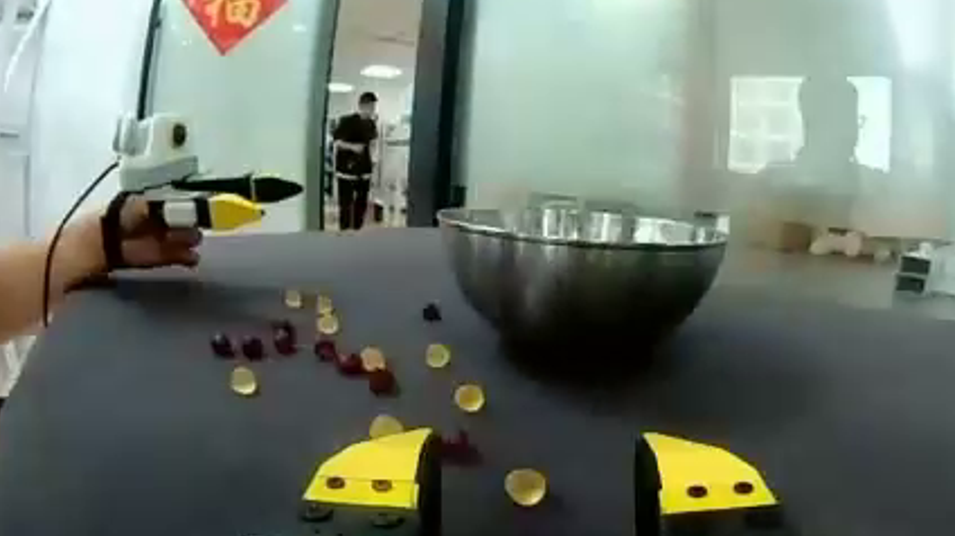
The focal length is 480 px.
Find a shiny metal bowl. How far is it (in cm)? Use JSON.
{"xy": [555, 273], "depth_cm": 25.0}
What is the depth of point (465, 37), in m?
1.021
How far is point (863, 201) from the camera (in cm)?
49.6
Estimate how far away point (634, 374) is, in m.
0.285
